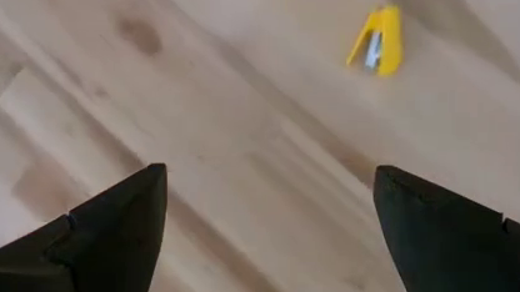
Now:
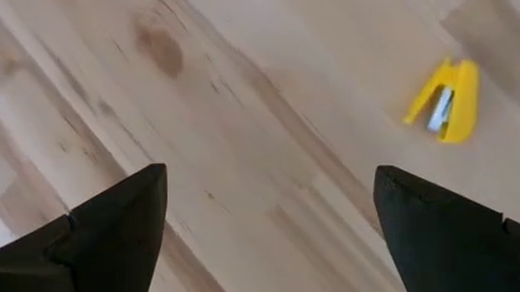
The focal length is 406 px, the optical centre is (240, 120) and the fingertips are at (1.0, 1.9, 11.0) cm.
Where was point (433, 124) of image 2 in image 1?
[369, 62]
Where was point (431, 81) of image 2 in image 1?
[364, 28]
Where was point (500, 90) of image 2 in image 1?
[422, 28]
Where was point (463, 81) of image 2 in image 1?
[387, 23]
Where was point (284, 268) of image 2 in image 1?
[267, 207]
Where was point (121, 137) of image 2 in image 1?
[116, 116]
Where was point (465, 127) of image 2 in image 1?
[394, 60]
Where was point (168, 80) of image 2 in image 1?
[149, 59]
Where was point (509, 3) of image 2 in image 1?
out of view
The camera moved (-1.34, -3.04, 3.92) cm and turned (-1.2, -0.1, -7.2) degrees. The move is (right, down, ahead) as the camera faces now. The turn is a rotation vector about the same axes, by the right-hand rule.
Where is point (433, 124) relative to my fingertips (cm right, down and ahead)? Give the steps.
Match in image 1: (369, 62)
Lens distortion: small
Corrected for the turn = (369, 62) rotated by (1.2, 0.1, 7.2) degrees = (377, 70)
Parallax in x = 377 - 433 = -56 px
Pixels from centre = 377 - 240 = 137 px
Depth = (focal length * move right - pixels from centre * move ahead) / parallax = (406 * (-1.34) - 137 * 3.92) / (-56) = (-544.04 - 537.04) / (-56) = -1081.08 / (-56) = 19.3 cm
Right of the camera = (x - centre x) * depth / focal length = (433 - 240) * 19.3 / 406 = 9.2 cm
Down from the camera = (y - centre y) * depth / focal length = (124 - 120) * 19.3 / 406 = 0.2 cm
Offset = (right, down, depth) - fingertips = (9.2, 0.2, 19.3) - (1.0, 1.9, 11.0) = (8.2, -1.7, 8.3) cm
Is that point where the fingertips would close? no
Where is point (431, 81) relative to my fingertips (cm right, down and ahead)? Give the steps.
Match in image 1: (364, 28)
Lens distortion: small
Corrected for the turn = (364, 28) rotated by (1.2, 0.1, 7.2) degrees = (376, 35)
Parallax in x = 376 - 431 = -55 px
Pixels from centre = 376 - 240 = 136 px
Depth = (focal length * move right - pixels from centre * move ahead) / parallax = (406 * (-1.34) - 136 * 3.92) / (-55) = (-544.04 - 533.12) / (-55) = -1077.16 / (-55) = 19.6 cm
Right of the camera = (x - centre x) * depth / focal length = (431 - 240) * 19.6 / 406 = 9.2 cm
Down from the camera = (y - centre y) * depth / focal length = (81 - 120) * 19.6 / 406 = -1.9 cm
Offset = (right, down, depth) - fingertips = (9.2, -1.9, 19.6) - (1.0, 1.9, 11.0) = (8.2, -3.8, 8.6) cm
Is that point where the fingertips would close? no
